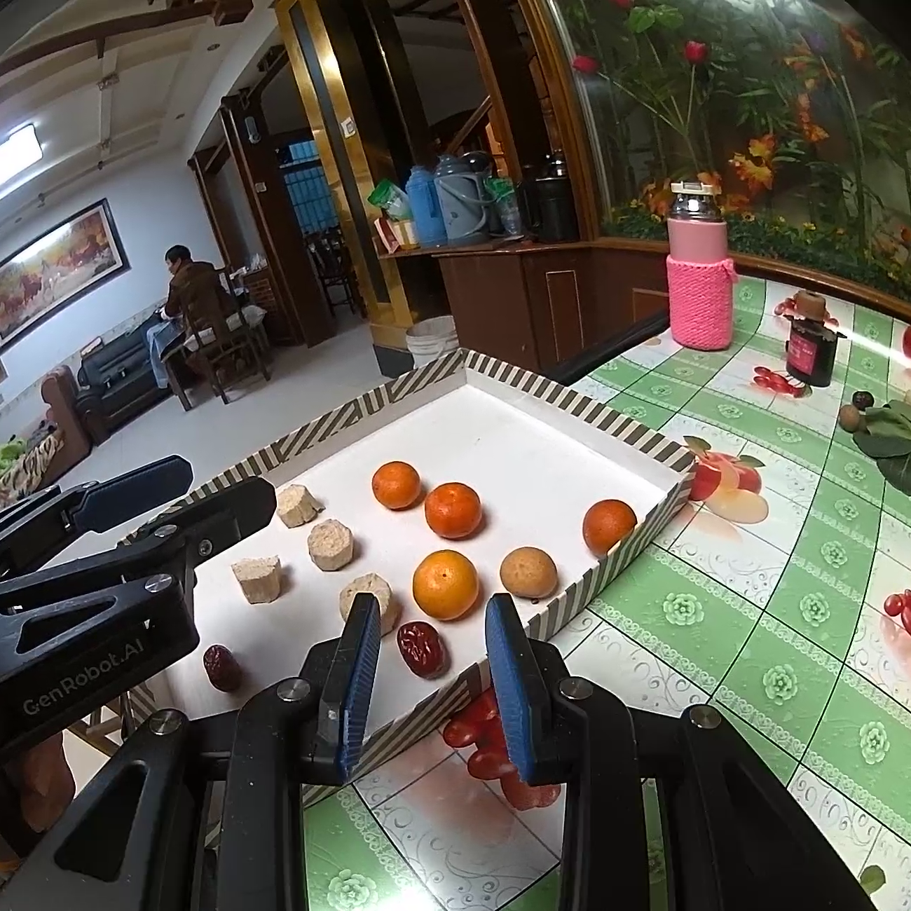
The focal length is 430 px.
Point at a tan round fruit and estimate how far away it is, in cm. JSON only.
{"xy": [528, 574], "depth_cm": 20.1}
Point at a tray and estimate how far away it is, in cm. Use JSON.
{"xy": [540, 450], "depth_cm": 29.9}
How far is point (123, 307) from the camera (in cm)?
359.2
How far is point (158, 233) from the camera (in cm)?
344.8
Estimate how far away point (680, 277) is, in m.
0.357
